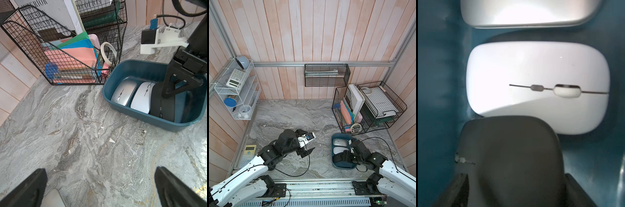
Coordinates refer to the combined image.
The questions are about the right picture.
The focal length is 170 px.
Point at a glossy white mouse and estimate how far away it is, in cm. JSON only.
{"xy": [539, 82], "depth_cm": 11.0}
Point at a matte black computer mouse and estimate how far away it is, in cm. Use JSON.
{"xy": [512, 151], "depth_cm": 9.4}
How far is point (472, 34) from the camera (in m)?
0.153
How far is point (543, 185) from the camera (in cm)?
8.5
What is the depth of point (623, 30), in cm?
11.1
